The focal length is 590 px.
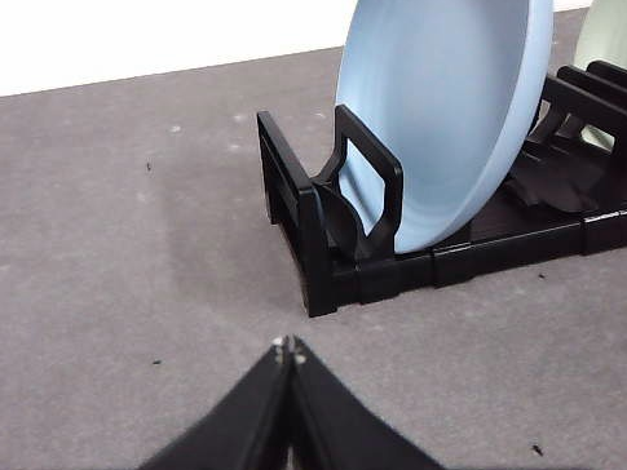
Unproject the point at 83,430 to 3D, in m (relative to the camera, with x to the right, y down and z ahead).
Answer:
(-0.105, 0.090, 0.265)

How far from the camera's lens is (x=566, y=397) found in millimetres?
266

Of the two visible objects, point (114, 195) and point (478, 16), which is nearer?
point (478, 16)

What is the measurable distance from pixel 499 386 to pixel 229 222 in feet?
0.713

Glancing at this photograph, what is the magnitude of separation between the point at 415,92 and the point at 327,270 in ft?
0.449

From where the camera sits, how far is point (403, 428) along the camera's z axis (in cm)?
25.7

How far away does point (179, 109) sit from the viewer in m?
0.617

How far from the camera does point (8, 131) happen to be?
0.595 m

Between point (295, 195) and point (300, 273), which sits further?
point (300, 273)

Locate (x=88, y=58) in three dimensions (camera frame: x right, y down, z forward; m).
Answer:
(-0.276, -0.217, 0.716)

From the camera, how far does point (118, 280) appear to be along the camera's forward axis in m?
0.362

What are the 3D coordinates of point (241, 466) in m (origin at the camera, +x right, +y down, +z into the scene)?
(-0.010, 0.031, 0.078)

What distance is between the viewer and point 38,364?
0.303m

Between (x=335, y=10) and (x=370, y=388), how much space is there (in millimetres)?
615

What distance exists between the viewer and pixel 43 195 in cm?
46.8

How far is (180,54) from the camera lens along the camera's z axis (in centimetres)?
74.5

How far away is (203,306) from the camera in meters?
0.336

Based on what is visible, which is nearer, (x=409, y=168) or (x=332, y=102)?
(x=409, y=168)

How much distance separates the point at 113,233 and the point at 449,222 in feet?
0.795

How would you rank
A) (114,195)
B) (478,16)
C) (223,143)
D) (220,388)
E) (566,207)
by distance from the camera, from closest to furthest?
(220,388) → (478,16) → (566,207) → (114,195) → (223,143)

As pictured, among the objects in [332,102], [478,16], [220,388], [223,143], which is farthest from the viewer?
[332,102]

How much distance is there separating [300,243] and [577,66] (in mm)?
285

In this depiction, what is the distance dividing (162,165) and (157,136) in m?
0.068
